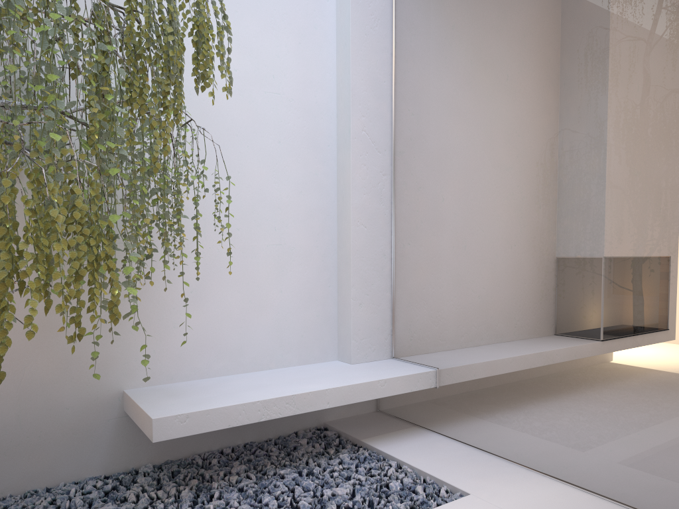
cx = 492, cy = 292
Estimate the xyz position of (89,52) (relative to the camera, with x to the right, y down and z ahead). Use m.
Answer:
(-1.17, -0.68, 1.59)

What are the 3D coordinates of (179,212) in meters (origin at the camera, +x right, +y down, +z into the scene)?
(-1.27, -0.32, 2.23)

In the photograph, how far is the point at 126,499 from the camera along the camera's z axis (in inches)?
98.9

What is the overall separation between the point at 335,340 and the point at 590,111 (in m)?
2.14

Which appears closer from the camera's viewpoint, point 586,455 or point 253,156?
point 586,455

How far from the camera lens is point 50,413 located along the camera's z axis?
2629mm

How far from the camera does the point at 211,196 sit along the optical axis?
9.98ft

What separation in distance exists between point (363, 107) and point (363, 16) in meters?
0.54

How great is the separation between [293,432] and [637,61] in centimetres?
279

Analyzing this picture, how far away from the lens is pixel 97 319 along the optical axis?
2.73 meters

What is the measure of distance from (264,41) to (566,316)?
237 cm

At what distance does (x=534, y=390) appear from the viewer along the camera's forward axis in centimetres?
270

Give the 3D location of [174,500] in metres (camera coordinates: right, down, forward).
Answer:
(-1.41, 0.93, 2.48)

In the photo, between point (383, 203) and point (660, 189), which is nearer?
point (660, 189)

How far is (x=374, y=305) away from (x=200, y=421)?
4.29 ft

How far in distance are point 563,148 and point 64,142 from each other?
1.79 metres

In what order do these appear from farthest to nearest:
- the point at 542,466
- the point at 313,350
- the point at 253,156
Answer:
the point at 313,350
the point at 253,156
the point at 542,466

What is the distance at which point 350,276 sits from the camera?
11.3ft

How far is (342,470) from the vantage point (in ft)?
9.40

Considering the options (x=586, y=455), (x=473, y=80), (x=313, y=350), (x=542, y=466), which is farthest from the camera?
(x=313, y=350)

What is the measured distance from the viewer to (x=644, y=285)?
2.23 m

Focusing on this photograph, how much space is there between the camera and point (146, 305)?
287 centimetres

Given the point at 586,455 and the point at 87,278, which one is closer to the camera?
the point at 586,455
